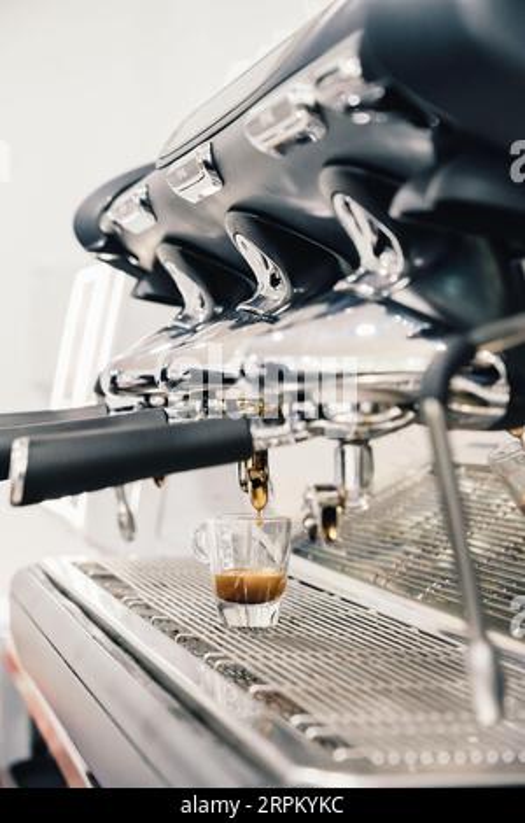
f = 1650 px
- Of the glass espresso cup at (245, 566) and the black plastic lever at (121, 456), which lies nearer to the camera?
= black plastic lever
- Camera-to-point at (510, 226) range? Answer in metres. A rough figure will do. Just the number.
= 0.76
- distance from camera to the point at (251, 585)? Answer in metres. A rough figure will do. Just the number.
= 0.96
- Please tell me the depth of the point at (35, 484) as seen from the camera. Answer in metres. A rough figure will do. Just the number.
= 0.75
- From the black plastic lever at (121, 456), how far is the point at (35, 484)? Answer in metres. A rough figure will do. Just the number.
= 0.04
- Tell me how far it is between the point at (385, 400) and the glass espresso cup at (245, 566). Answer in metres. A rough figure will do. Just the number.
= 0.24
